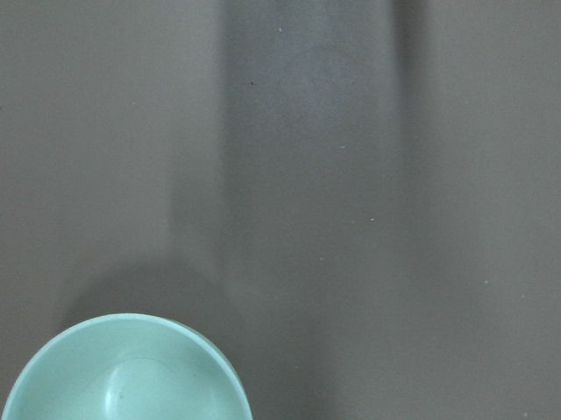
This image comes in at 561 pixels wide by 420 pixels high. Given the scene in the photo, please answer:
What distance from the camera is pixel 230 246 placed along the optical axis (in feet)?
0.896

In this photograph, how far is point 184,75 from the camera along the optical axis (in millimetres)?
288

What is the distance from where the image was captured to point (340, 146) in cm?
27.7

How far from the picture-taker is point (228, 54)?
288 millimetres

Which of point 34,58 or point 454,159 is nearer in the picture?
point 454,159

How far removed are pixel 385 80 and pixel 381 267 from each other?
128 millimetres

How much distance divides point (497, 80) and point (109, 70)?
0.272 metres

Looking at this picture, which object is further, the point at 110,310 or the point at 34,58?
the point at 34,58

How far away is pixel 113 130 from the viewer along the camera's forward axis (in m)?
0.286

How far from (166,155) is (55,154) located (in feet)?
0.260

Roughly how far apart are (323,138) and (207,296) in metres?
0.132

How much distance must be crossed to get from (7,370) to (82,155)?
15.4 centimetres

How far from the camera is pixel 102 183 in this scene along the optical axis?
282 millimetres

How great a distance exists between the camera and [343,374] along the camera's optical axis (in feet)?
0.856

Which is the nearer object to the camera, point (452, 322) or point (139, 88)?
point (452, 322)

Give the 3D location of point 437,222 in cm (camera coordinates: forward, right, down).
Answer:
(26.9, 10.4, 0.9)

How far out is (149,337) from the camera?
0.779ft

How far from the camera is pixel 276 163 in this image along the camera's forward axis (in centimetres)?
27.8

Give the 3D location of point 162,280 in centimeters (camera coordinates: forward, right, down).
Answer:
(27.3, -8.0, 4.8)

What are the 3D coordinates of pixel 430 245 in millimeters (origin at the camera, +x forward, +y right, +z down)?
(267, 98, 24)

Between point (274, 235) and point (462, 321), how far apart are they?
0.133 metres
